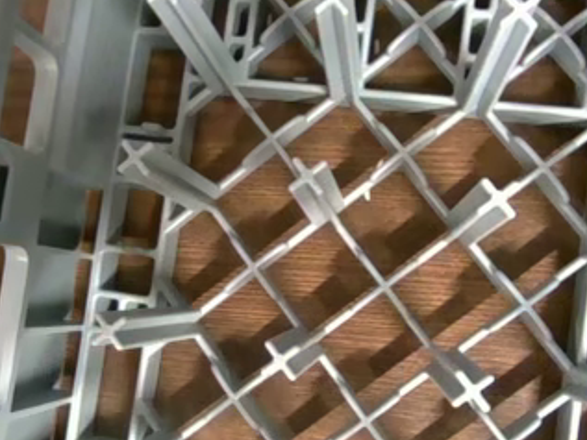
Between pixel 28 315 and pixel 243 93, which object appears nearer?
pixel 28 315

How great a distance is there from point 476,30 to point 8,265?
20.6 cm

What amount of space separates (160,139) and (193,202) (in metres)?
0.045

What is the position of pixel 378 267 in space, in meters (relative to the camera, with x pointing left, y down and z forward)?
(-0.036, 0.021, 0.259)

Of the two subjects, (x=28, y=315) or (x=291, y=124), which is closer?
(x=28, y=315)

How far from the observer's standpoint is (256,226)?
0.885 feet

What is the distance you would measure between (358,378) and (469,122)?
0.119 m

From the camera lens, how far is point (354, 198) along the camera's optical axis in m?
0.254

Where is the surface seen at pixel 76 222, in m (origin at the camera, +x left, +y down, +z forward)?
(0.096, 0.001, 0.263)

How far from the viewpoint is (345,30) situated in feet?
0.629

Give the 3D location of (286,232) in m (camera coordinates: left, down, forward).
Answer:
(0.003, 0.006, 0.265)

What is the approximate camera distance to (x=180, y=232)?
0.274 metres

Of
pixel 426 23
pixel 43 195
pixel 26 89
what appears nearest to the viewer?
pixel 43 195

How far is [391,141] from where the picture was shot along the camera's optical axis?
24.8cm

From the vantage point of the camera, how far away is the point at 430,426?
25.0 centimetres

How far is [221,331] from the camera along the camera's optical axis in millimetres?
267

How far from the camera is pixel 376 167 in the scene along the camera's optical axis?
9.94 inches

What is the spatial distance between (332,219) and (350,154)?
0.101 ft

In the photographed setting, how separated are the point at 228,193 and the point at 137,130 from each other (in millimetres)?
49

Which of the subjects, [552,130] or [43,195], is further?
[552,130]

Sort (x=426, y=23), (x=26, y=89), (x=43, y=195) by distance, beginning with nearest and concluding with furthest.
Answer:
(x=43, y=195) < (x=426, y=23) < (x=26, y=89)

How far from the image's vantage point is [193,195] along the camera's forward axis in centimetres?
23.1

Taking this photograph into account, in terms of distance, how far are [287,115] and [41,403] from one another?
160mm
